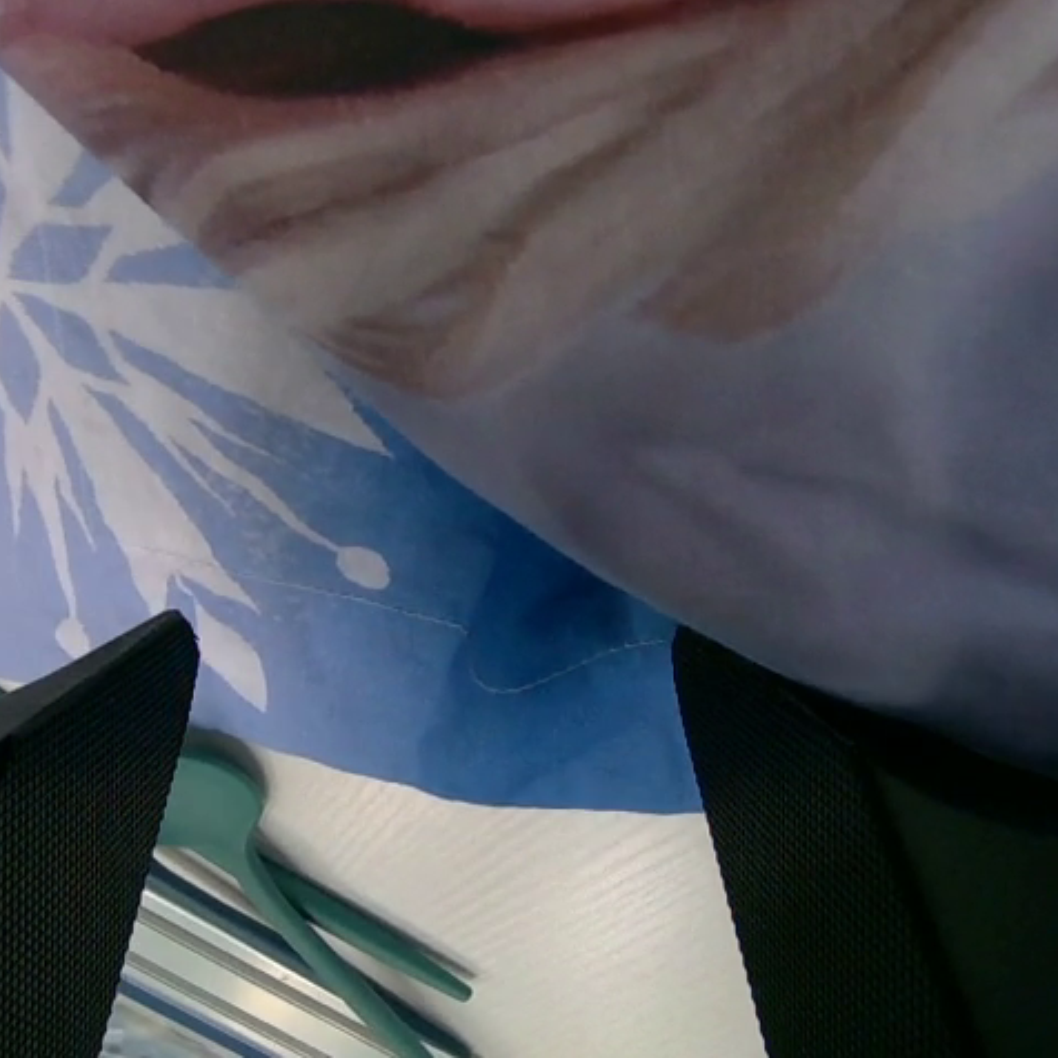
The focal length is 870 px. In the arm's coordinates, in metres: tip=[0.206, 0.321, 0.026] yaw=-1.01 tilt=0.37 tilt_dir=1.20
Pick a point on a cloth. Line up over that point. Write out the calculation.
Cloth: at (132, 392)
Spot straight below the gripper: (444, 590)
Error right in the picture: about -0.056 m
Error up in the picture: about 0.034 m
Picture right, in the arm's axes = (cos(yaw), sin(yaw)) = (cos(-1.01), sin(-1.01)) = (0.532, -0.847)
Picture up, in the arm's axes = (-sin(yaw), cos(yaw)) = (0.847, 0.532)
Move = error right * picture right + error up * picture up = -0.056 * (0.532, -0.847) + 0.034 * (0.847, 0.532) = (-0.001, 0.066) m
Goal = tip + move = (0.206, 0.321) + (-0.001, 0.066) = (0.205, 0.387) m
Distance to move = sqrt((-0.001)^2 + 0.066^2) = 0.066 m
Lined up already (within 0.02 m)? 0.066 >= 0.02, so no
